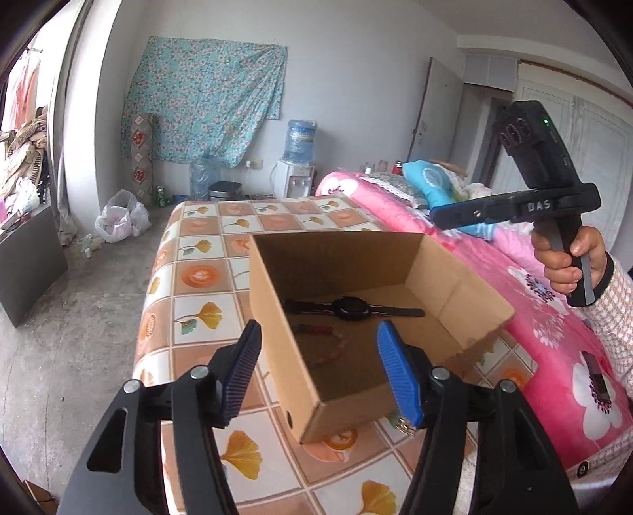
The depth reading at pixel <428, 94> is 2105 millimetres.
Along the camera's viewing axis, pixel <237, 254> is 450 millimetres out.
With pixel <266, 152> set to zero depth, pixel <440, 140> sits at 555 millimetres.
